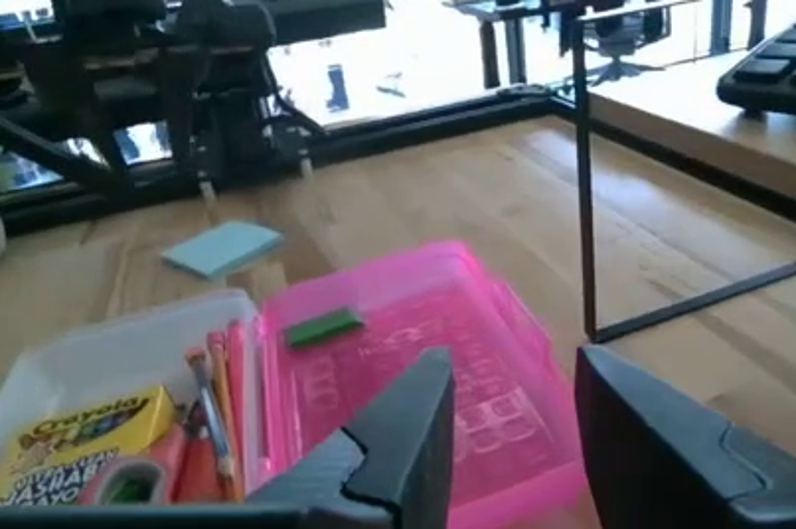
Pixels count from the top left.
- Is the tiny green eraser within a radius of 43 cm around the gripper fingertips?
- yes
